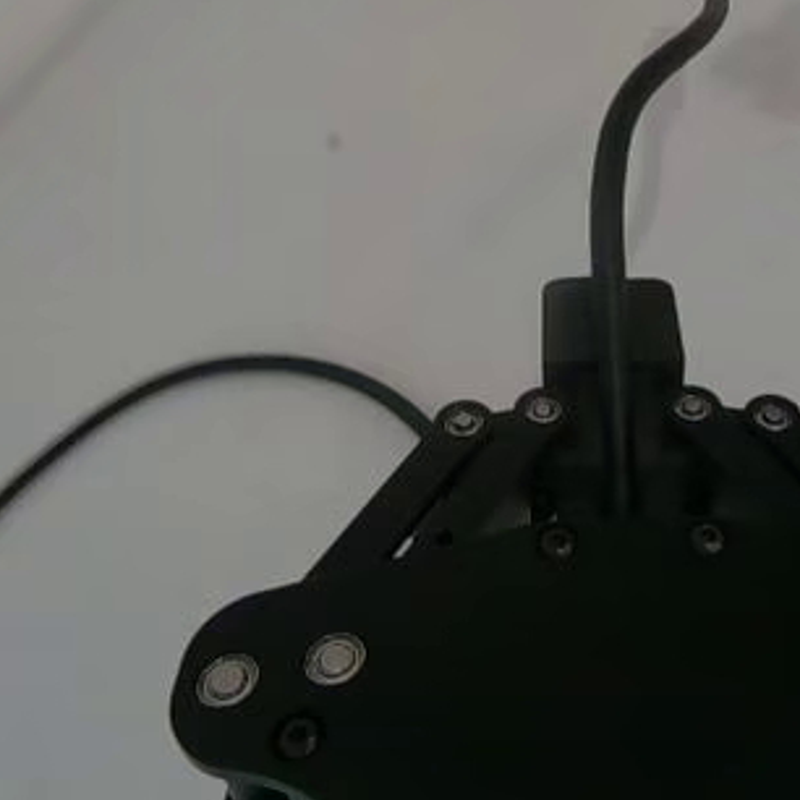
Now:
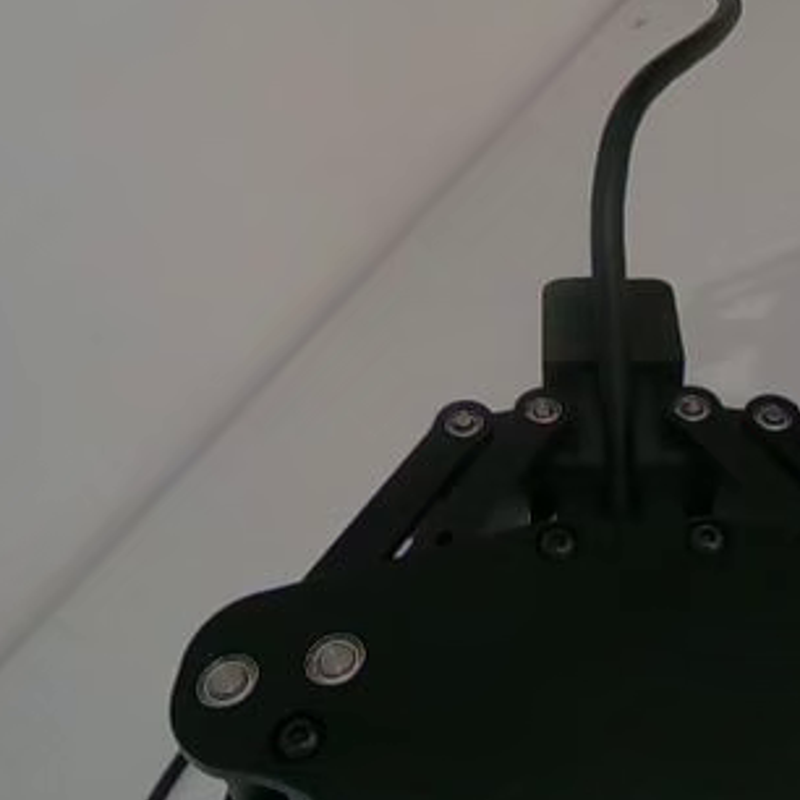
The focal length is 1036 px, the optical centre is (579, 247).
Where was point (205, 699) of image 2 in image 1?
on the gripper
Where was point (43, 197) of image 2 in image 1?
out of view
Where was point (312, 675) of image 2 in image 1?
on the gripper
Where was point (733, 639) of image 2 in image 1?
on the gripper
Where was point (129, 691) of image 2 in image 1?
out of view
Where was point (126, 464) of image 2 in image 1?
out of view
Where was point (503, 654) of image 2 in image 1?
on the gripper
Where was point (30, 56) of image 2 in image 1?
out of view
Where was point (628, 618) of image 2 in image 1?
on the gripper
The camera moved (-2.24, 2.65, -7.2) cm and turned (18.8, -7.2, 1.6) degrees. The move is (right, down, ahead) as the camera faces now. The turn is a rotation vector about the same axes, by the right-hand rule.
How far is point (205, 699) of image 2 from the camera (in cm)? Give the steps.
In image 1: it moves with the camera, so can't triangulate
Depth by eye ~ 9.6 cm
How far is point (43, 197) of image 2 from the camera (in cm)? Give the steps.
In image 1: out of view, so can't triangulate
Depth by eye ~ 46.0 cm
